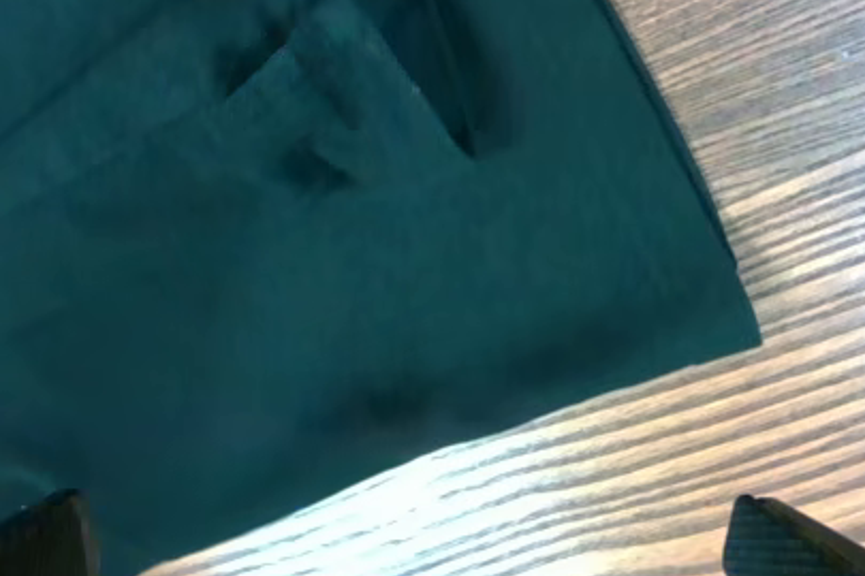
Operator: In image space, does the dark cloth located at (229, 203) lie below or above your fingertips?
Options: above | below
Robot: above
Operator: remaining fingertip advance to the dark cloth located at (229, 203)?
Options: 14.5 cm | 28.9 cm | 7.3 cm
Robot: 14.5 cm
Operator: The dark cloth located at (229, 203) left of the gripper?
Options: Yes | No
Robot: Yes
